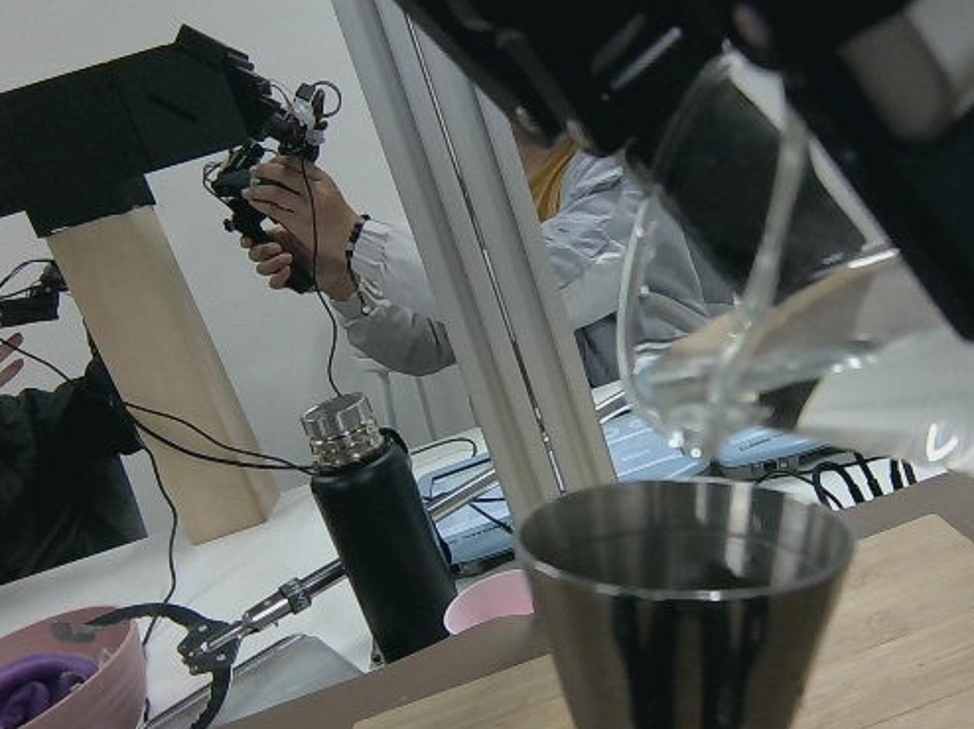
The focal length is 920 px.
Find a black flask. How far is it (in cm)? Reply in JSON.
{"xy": [381, 536], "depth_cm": 65.1}
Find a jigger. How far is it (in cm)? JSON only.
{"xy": [685, 662], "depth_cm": 13.0}
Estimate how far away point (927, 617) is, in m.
0.423
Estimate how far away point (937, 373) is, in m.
0.161
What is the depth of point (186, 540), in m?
1.134
